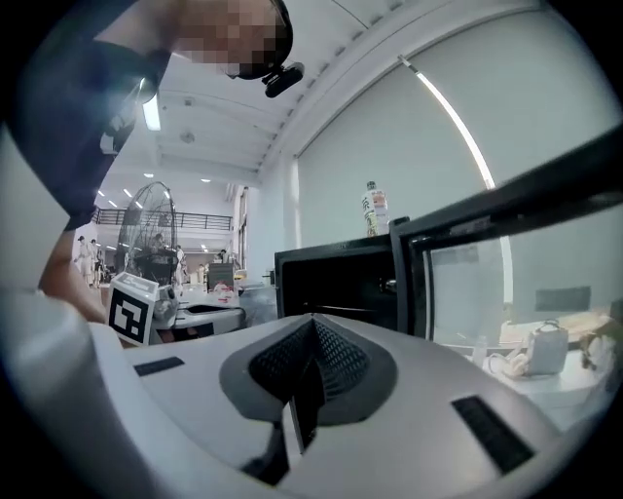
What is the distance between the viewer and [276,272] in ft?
1.521

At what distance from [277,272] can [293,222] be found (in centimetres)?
154.6

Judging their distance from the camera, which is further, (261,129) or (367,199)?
(261,129)

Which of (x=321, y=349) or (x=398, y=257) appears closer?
(x=321, y=349)

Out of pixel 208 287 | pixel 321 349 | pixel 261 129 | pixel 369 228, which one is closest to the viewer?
pixel 321 349

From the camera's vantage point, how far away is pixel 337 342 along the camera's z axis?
8.4 cm

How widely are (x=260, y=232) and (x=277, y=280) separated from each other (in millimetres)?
2427

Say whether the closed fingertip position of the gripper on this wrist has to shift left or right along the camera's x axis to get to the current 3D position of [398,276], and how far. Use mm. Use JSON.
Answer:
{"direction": "right", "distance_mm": 140}

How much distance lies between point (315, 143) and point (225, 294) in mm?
2542

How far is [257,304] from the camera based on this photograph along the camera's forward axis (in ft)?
4.821

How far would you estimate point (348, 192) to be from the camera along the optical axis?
4.120ft

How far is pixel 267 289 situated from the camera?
1570 mm

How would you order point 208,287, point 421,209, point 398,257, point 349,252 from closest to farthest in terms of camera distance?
point 398,257 < point 349,252 < point 421,209 < point 208,287

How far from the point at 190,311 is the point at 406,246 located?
343 mm

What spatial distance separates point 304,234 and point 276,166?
1.309 metres

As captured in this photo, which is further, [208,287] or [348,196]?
[208,287]

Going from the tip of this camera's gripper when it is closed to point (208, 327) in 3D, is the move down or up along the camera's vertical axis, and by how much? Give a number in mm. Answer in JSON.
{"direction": "down", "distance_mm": 56}

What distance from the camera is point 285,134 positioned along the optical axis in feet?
5.925

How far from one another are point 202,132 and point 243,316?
9.479 feet

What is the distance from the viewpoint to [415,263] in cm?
19.3

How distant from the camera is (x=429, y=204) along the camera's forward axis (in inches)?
28.37

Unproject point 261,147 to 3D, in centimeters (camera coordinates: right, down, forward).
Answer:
(-94.6, -175.3, 225.9)

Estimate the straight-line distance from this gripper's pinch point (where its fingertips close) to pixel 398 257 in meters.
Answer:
0.177

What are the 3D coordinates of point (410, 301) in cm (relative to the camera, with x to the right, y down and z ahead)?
(14.6, 8.5, 19.1)

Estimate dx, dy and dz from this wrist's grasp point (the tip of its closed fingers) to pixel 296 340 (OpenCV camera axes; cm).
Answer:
(-0.5, 1.2, -1.7)

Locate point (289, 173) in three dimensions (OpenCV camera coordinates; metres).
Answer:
(-0.363, -1.057, 2.024)

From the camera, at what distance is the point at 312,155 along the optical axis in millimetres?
1746
